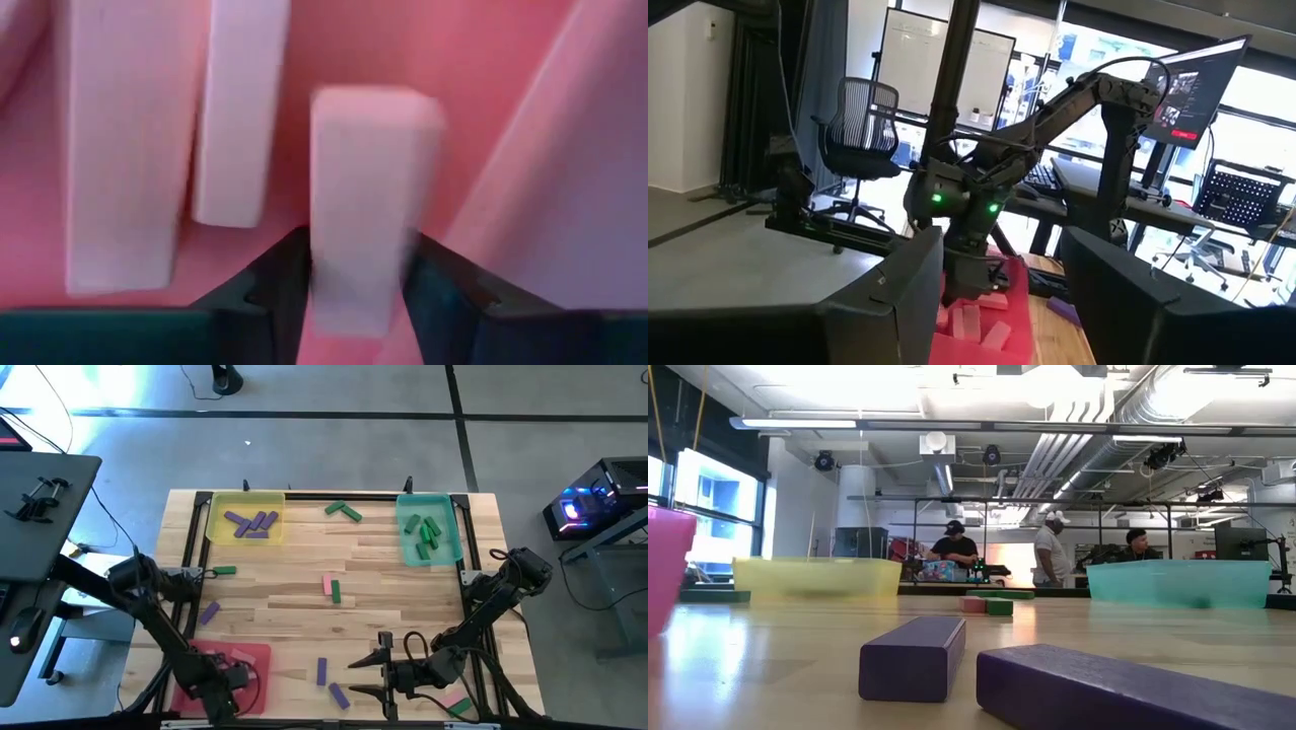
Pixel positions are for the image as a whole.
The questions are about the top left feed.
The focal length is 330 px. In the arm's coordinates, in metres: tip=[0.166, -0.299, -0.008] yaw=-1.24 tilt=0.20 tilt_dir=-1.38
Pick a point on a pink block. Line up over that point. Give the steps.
Pink block: at (369, 202)
Spot straight below the gripper: (356, 242)
Error right in the picture ≈ -0.003 m
Error up in the picture ≈ 0.023 m
Picture right, in the arm's axes = (cos(yaw), sin(yaw)) = (cos(-1.24), sin(-1.24)) = (0.325, -0.946)
Picture up, in the arm's axes = (-sin(yaw), cos(yaw)) = (0.946, 0.325)
Move = error right × picture right + error up × picture up = -0.003 × (0.325, -0.946) + 0.023 × (0.946, 0.325) = (0.021, 0.010) m
Goal = tip + move = (0.166, -0.299) + (0.021, 0.010) = (0.187, -0.289) m
Distance to move = √(0.021² + 0.010²) = 0.023 m
Lined up before the move (within 0.02 m)? 0.023 ≥ 0.02, so no
